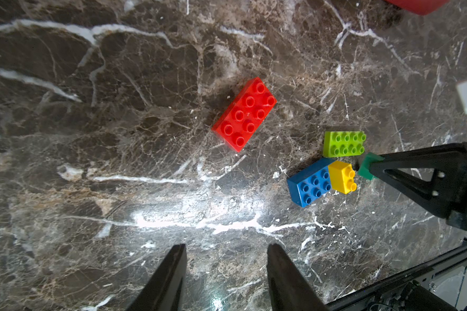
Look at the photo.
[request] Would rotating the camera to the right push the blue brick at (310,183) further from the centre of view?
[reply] No.
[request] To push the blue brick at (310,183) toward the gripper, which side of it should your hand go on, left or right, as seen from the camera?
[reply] Right.
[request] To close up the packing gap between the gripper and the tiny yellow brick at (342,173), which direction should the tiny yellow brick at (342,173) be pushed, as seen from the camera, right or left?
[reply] Left.
